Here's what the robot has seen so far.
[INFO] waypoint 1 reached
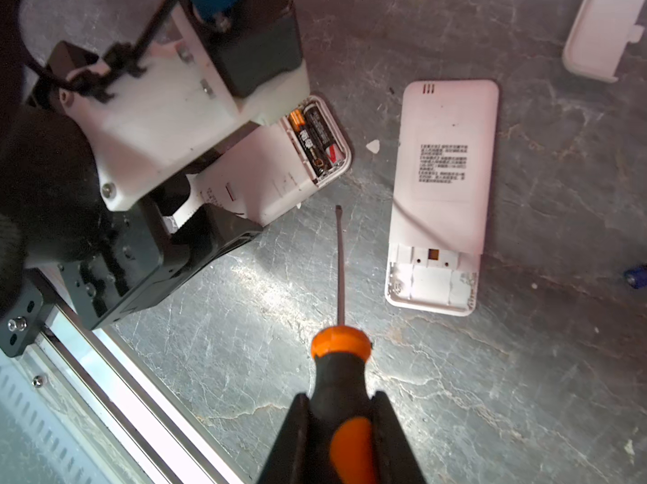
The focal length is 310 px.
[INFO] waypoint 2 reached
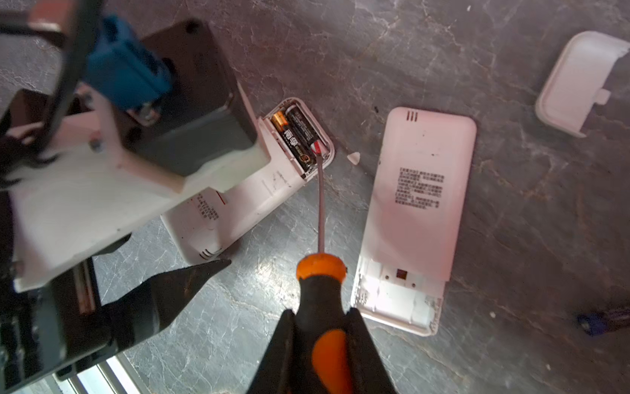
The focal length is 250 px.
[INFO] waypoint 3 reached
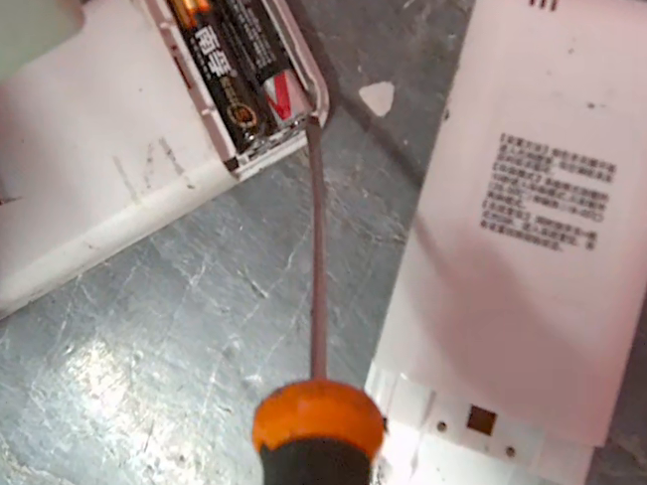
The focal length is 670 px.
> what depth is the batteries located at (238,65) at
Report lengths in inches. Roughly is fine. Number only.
6
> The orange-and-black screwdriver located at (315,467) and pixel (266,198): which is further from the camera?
pixel (266,198)
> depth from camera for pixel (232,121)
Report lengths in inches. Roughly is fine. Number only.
6
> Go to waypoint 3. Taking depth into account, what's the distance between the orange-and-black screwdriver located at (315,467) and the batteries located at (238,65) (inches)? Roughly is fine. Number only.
4
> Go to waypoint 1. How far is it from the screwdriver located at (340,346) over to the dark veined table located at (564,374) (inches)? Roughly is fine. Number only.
6
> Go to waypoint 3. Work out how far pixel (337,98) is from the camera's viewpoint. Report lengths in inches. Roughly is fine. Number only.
7
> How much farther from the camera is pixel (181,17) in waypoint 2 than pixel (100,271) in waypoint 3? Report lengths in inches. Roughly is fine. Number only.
1
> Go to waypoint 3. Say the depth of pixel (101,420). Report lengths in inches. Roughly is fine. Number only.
7
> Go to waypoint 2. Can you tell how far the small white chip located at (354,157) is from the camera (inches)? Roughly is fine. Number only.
7
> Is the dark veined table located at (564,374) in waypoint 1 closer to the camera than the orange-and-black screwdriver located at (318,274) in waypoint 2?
nope
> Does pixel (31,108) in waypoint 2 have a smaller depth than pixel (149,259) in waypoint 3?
yep
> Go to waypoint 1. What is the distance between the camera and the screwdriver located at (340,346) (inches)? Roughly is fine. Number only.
4
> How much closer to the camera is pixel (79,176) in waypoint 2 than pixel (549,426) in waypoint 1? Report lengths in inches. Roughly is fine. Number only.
3
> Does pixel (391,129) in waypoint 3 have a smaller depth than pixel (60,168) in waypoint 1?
nope
